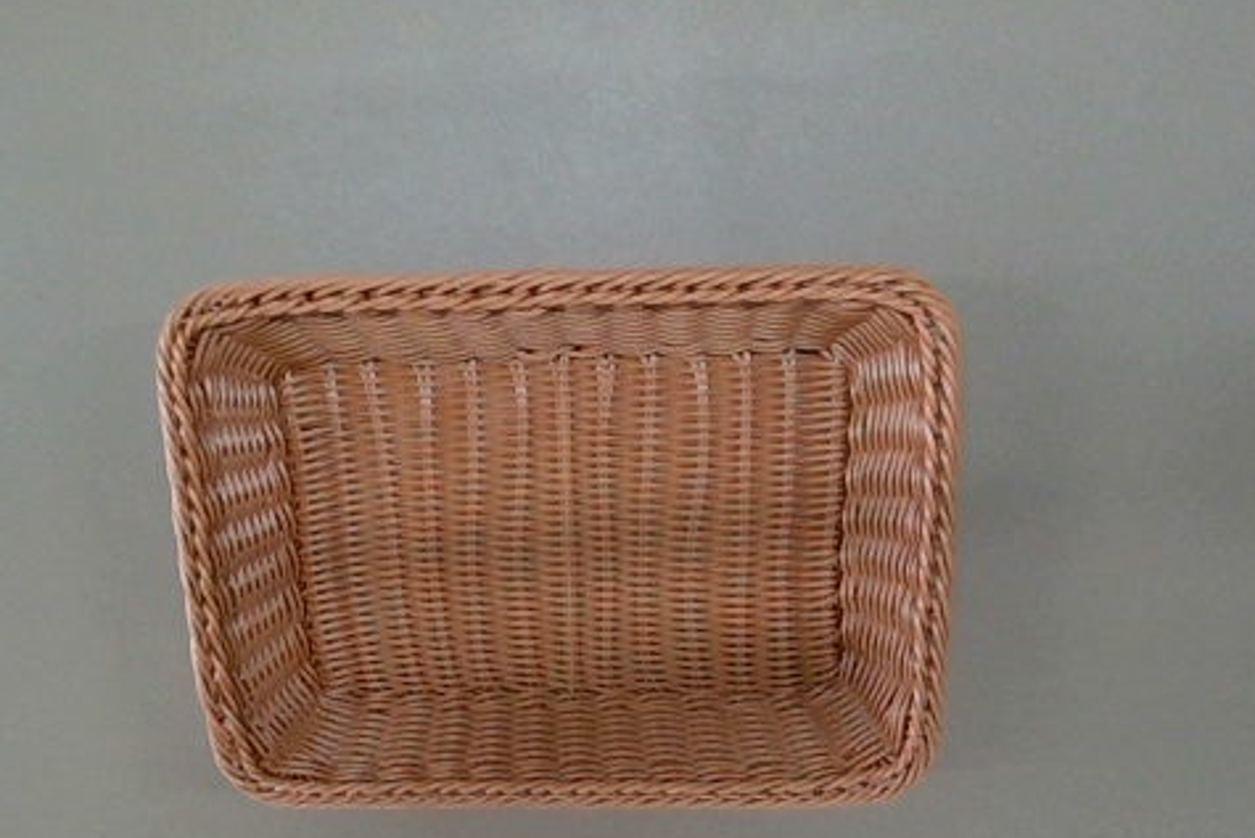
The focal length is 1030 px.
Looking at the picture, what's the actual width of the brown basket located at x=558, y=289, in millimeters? Around 242 mm across.
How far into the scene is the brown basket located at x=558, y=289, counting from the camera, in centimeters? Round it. Somewhere near 43 cm.
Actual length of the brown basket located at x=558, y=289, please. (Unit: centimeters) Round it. 35 cm or so.
